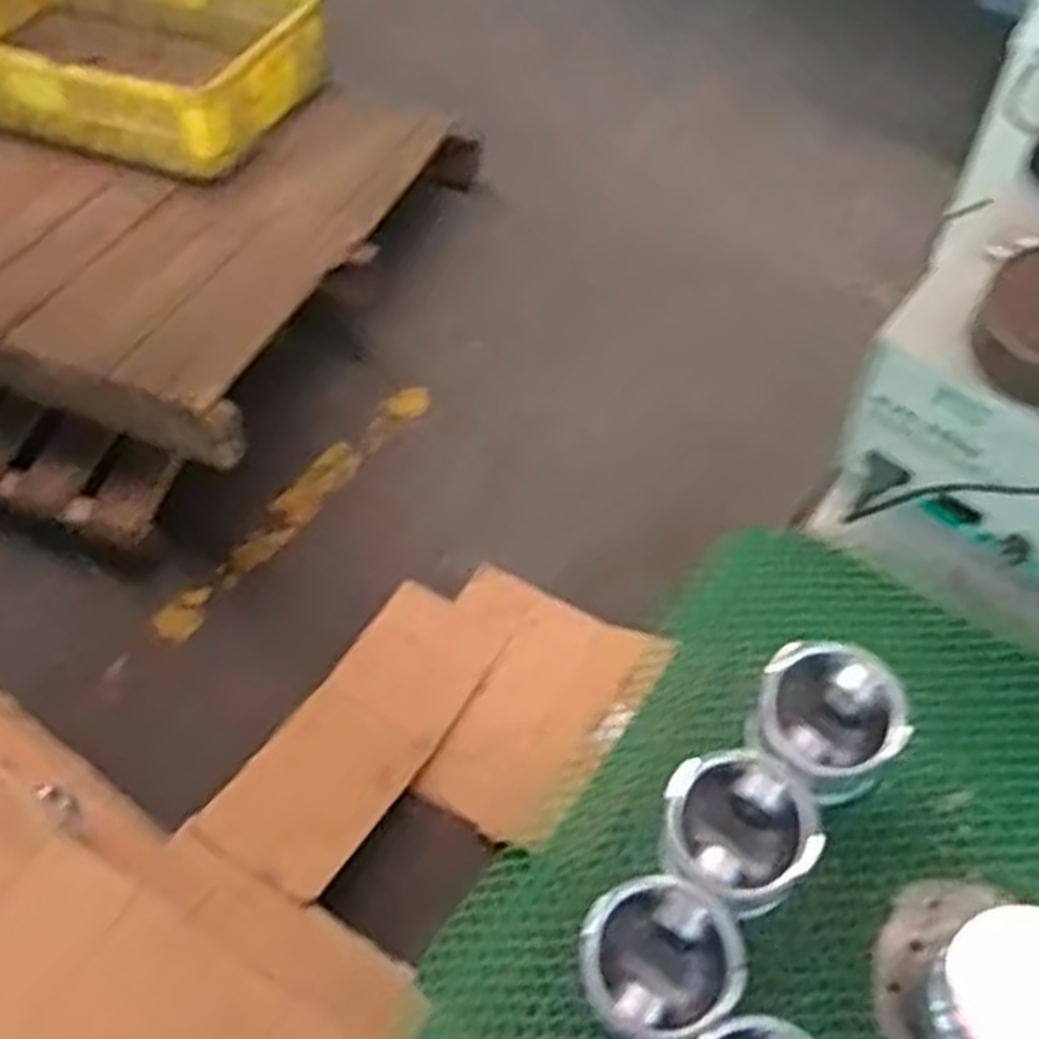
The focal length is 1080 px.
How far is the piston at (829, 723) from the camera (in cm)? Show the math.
Edge pixels: (767, 662), (890, 762)
True size ≈ 9.0 cm
Apparent size = √((890 − 767)² + (762 − 662)²) = 159 px
Distance from the camera = focal length × true size / apparent size = 1080 × 9.0 / 159 = 61.1 cm
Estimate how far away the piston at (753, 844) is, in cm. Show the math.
Edge pixels: (668, 779), (809, 873)
True size ≈ 9.0 cm
Apparent size = √((809 − 668)² + (873 − 779)²) = 169 px
Distance from the camera = focal length × true size / apparent size = 1080 × 9.0 / 169 = 57.5 cm
